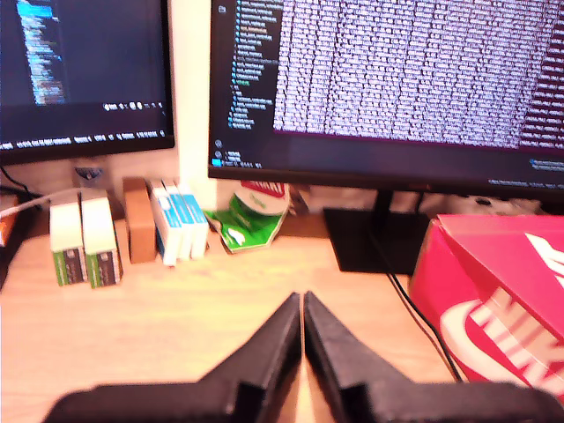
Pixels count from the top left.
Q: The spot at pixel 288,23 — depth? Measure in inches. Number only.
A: 17.1
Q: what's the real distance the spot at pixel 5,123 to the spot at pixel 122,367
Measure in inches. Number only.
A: 11.3
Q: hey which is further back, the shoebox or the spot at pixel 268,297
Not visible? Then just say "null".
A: spot at pixel 268,297
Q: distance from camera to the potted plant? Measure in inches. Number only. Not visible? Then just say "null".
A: null
